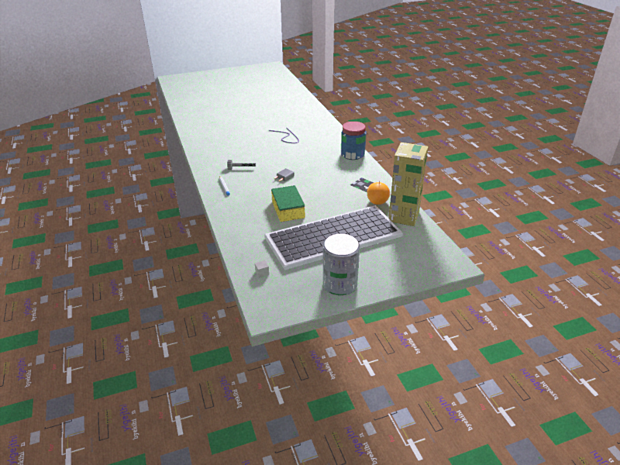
closer: the can near (340, 264) or the keyboard near (313, 234): the can
the sponge near (287, 203) camera depth: 131 centimeters
camera range to the surface at (129, 383): 178 centimeters
the surface at (288, 94) depth (from camera): 198 centimeters
distance from the keyboard near (313, 234) to the sponge near (287, 203): 12 centimeters
